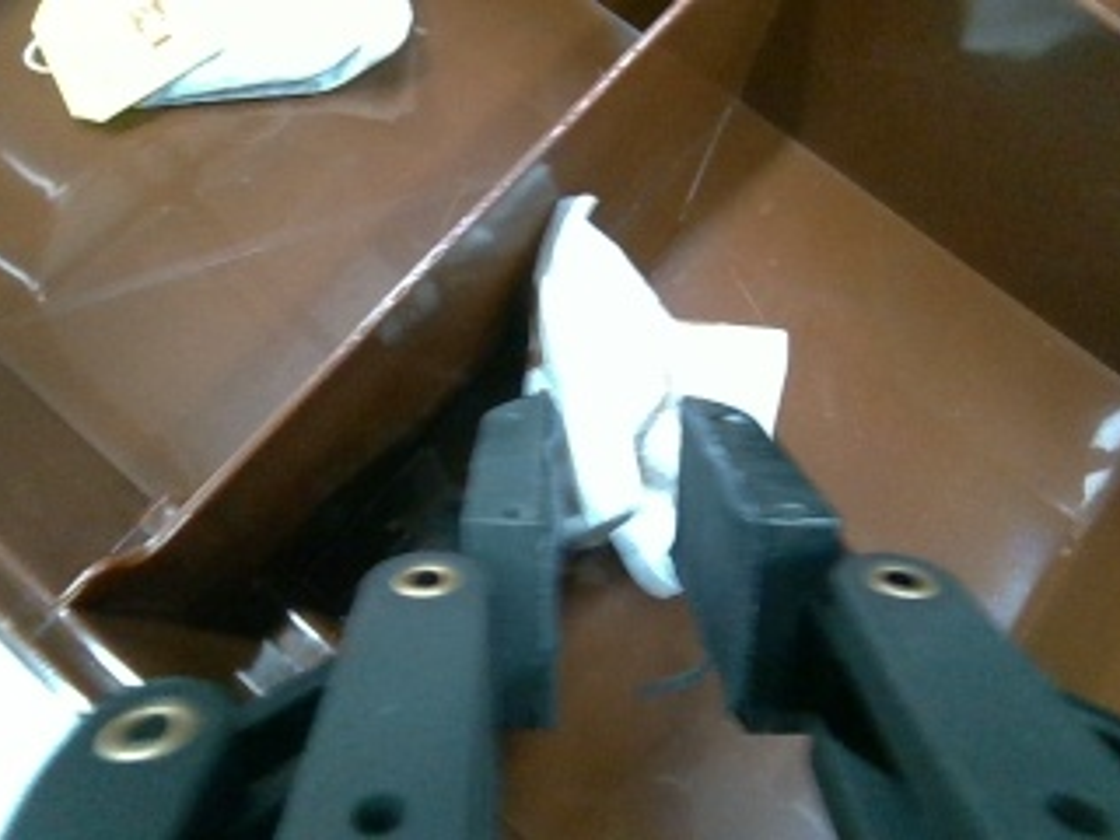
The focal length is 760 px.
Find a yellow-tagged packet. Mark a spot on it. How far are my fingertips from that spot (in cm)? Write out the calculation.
Where the fingertips would meet: at (618, 463), depth: about 11.2 cm
Yellow-tagged packet: at (218, 43), depth: about 13.0 cm
Forward = object depth - fingertip depth = 13.0 - 11.2 = 1.8 cm
Right of the fingertips: about -6.7 cm
Down from the fingertips: about -7.1 cm
Distance = sqrt(forward^2 + right^2 + down^2) = sqrt(1.8^2 + (-6.7)^2 + (-7.1)^2) = 9.9 cm
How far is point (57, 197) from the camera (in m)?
0.13
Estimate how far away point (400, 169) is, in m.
0.13
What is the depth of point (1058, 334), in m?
0.13
